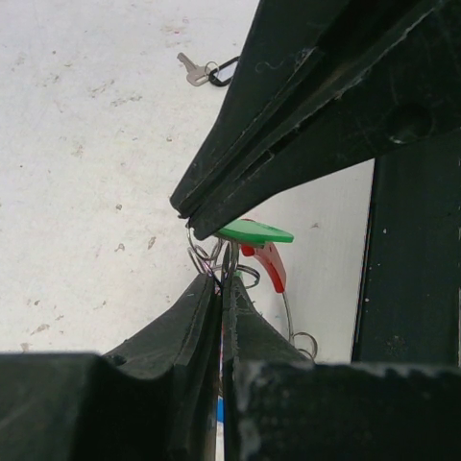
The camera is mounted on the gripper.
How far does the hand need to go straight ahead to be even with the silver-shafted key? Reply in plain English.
About 29.8 centimetres, forward only.

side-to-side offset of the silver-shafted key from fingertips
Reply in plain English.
About 3.6 centimetres left, I think.

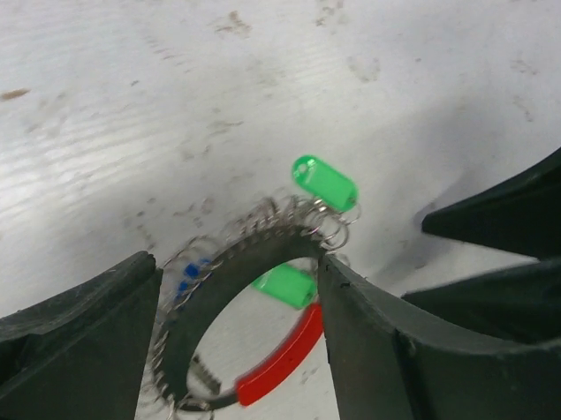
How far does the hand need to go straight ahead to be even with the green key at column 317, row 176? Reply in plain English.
About 9.3 centimetres, forward only.

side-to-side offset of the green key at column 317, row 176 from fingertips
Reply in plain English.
About 4.8 centimetres right, I think.

